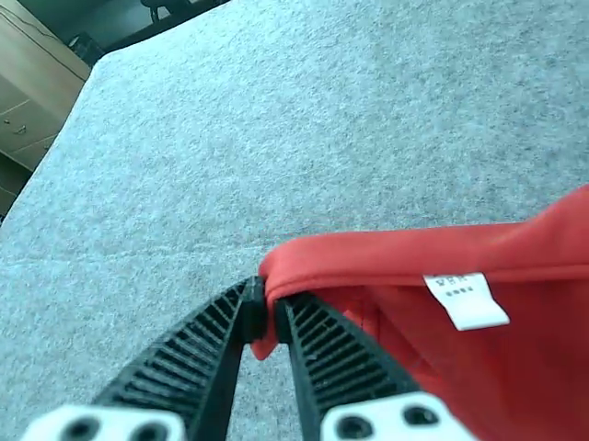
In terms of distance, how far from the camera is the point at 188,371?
8.9cm

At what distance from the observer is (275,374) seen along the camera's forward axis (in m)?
0.203

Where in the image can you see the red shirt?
(515,368)

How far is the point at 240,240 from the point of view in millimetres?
260

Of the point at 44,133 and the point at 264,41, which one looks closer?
the point at 264,41

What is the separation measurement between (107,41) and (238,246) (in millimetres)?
2068

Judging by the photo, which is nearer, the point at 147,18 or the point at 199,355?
the point at 199,355

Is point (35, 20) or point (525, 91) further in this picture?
point (35, 20)

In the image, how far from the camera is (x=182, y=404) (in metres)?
0.080

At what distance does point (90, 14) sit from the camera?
187.2 centimetres

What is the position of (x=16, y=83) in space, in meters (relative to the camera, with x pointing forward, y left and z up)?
(1.405, 0.898, 0.447)

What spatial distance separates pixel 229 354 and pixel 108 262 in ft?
0.803

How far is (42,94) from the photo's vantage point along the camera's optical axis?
148.4cm

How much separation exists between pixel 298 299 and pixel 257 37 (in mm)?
316

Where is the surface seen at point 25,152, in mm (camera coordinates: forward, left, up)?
(1722, 1061, 264)

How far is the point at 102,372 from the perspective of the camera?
0.261 m

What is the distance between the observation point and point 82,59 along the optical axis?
1715 mm

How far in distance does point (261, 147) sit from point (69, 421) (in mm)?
240
